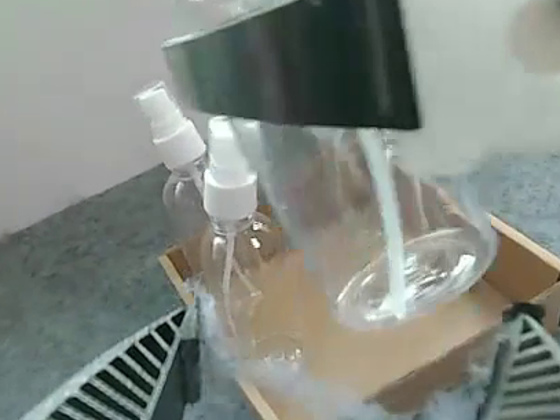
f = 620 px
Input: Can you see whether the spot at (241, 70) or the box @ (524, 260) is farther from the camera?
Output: the box @ (524, 260)
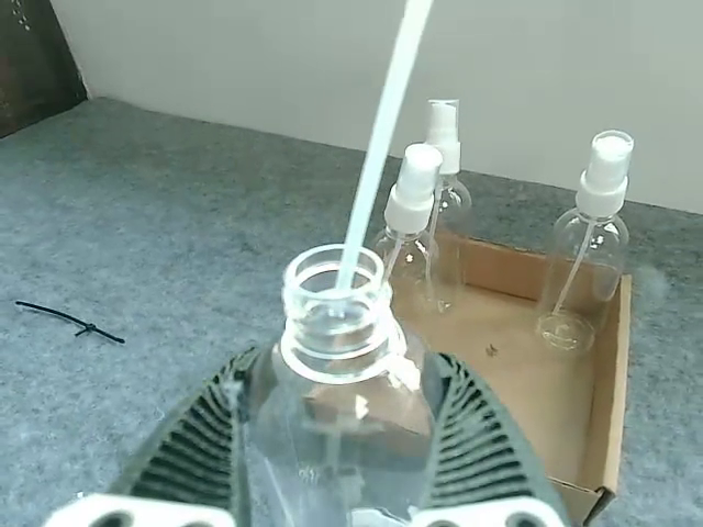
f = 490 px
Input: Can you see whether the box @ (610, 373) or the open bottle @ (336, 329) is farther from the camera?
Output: the box
